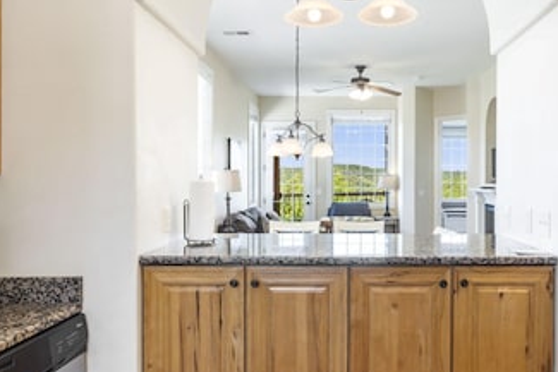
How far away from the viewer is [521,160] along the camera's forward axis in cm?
255

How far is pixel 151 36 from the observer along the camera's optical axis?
96.1 inches

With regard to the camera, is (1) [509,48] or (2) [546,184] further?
(1) [509,48]

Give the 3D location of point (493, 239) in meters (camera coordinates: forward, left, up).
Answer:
(2.66, -1.09, -0.27)

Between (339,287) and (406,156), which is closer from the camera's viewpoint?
(339,287)

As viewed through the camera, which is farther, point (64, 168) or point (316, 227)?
point (316, 227)

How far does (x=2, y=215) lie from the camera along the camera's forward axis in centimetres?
232

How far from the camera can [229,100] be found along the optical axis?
7.88m

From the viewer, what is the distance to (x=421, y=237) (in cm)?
283

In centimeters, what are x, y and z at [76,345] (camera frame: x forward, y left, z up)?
(218, 75, -60)

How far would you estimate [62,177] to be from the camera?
89.9 inches

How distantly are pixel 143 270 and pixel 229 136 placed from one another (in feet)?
18.3

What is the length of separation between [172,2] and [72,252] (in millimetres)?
1186

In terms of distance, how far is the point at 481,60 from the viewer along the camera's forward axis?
7.29 m

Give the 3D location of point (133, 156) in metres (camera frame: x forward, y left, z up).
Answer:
(2.26, 0.56, 0.12)

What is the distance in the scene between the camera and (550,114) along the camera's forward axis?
2.22m

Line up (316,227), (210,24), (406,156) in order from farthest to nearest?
(406,156) > (316,227) > (210,24)

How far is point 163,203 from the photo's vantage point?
2.60 meters

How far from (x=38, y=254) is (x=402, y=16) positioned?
1.99 meters

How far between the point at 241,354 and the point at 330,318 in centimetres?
39

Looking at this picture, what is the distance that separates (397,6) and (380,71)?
5760 millimetres

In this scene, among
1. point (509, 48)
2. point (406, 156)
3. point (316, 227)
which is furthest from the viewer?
point (406, 156)

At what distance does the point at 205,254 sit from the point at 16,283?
73 cm
